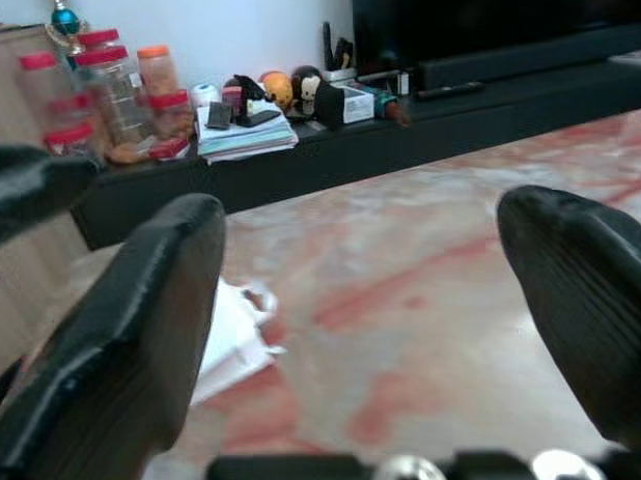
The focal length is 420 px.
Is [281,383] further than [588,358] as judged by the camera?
Yes

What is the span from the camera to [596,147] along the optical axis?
15.34 inches

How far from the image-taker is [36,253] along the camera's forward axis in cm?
81.6

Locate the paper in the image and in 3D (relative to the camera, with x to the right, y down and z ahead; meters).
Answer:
(230, 328), at (-0.049, 0.048, 0.228)

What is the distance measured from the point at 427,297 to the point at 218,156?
74.3cm

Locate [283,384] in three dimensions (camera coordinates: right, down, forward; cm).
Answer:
(-1.8, 7.2, 21.0)

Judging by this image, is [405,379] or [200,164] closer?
[405,379]

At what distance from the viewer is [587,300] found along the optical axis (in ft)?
0.227

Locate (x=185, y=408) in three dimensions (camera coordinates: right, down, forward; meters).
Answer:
(-0.025, 0.032, 0.078)

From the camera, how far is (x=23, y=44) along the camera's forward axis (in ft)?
2.967

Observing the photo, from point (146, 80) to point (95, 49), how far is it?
0.122m

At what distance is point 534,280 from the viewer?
0.283ft

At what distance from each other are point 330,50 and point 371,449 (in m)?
1.229

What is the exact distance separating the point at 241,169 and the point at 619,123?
0.725 m

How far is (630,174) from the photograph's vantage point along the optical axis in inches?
13.33

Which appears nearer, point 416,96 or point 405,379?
point 405,379

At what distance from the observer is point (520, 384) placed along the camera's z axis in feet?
0.632

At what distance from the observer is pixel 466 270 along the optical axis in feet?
0.878
